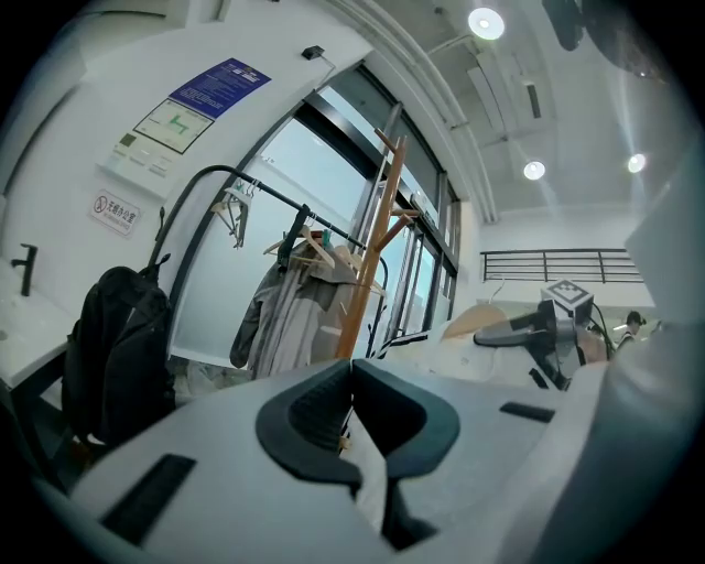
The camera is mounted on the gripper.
What's the distance from my viewpoint to the spot at pixel <414, 144>? (Unit: feet) Format: JSON
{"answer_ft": 7.5}

Give a pixel on a rack, and its distance along the optical axis in feet. Format: JSON
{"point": [375, 264], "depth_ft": 1.1}

At what distance from the camera does the spot at pixel <296, 328> appear? (Unit: feet) Format: JSON
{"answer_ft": 2.0}

